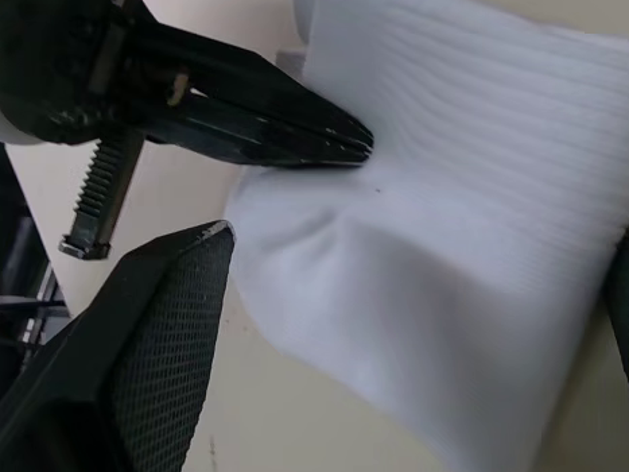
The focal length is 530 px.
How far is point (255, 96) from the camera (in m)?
0.146
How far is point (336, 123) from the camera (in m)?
0.144
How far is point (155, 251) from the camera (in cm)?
7.9
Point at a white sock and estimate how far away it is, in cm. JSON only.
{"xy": [478, 251], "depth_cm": 10.3}
